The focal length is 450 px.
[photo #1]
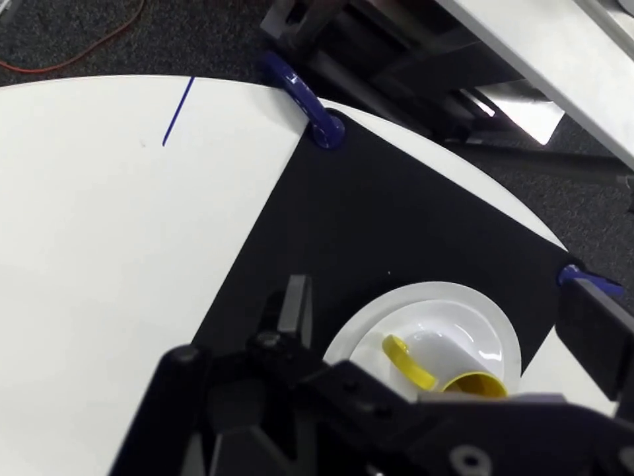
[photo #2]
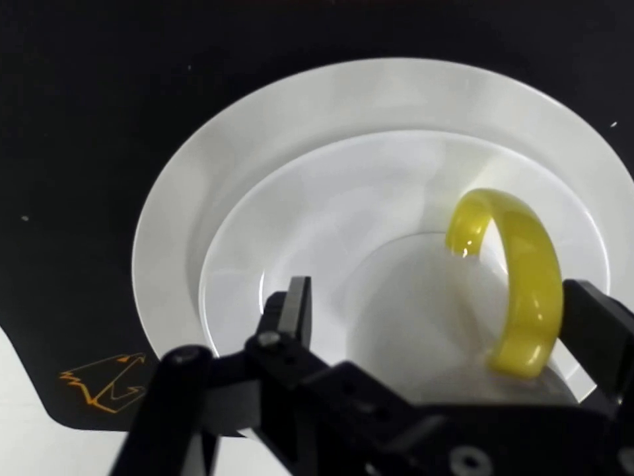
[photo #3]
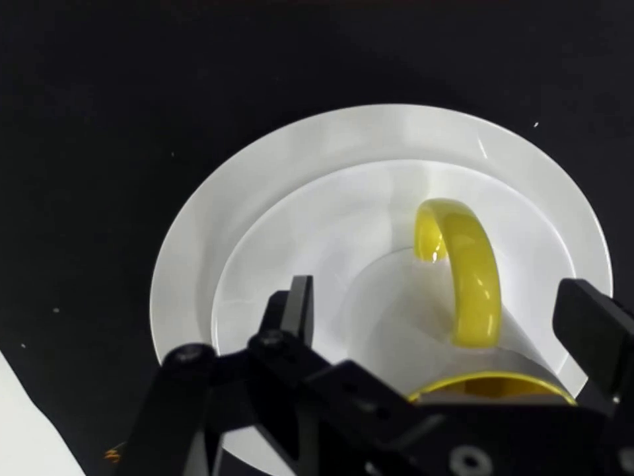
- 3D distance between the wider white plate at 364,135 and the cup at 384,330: 84 millimetres.
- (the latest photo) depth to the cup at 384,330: 180 millimetres.
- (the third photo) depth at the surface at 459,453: 71 millimetres.
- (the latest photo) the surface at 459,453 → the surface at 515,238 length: 165 millimetres.
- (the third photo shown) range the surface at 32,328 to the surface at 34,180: 93 millimetres.
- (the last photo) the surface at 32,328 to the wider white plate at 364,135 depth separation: 77 millimetres.
